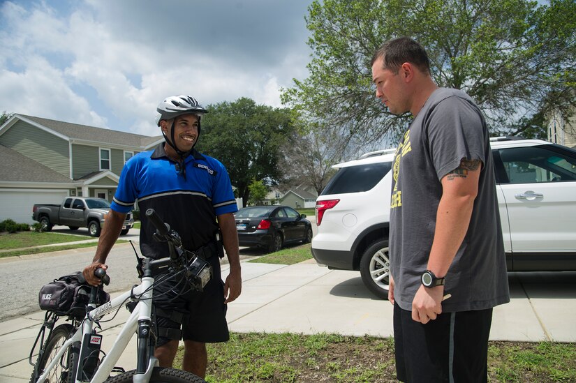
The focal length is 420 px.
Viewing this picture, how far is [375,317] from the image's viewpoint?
467cm

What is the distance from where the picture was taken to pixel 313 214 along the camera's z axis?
4294cm

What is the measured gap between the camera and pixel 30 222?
80.9 ft

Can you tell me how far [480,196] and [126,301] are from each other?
182 cm

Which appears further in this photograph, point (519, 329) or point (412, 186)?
point (519, 329)

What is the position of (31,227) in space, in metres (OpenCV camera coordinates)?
(-12.96, 1.80, 21.30)

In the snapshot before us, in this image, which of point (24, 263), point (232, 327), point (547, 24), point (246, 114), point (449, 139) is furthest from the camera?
point (246, 114)

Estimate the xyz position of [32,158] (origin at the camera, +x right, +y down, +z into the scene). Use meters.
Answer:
(-18.58, -2.39, 30.61)

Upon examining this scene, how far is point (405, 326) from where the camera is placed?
1876 millimetres

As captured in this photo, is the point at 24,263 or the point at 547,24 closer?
the point at 24,263

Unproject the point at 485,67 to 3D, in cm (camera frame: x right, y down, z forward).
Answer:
(646, -406, 1376)

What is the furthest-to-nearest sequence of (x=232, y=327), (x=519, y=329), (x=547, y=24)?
(x=547, y=24) > (x=232, y=327) > (x=519, y=329)

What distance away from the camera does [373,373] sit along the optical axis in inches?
128

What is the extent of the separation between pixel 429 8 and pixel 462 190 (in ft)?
46.8

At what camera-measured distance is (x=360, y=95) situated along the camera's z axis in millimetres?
15844

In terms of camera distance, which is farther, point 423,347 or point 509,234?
point 509,234

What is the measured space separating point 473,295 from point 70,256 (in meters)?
13.5

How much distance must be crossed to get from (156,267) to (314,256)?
4.02 metres

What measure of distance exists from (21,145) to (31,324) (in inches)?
1196

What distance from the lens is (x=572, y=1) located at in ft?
44.3

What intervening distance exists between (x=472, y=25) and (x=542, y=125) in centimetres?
505

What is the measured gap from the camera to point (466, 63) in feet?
44.5

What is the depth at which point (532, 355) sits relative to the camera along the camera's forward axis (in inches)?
131
